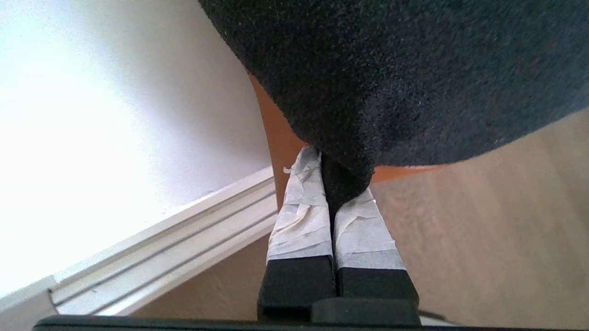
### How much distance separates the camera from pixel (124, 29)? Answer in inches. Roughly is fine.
21 inches or so.

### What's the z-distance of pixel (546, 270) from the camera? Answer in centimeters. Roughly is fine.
I'd say 111 centimeters.

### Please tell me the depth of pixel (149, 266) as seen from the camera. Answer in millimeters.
517 millimeters or so.

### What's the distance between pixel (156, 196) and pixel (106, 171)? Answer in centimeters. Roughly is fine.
Approximately 9 centimeters.

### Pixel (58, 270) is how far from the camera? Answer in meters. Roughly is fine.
Maybe 0.47 meters.

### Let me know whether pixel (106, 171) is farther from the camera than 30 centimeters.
Yes.

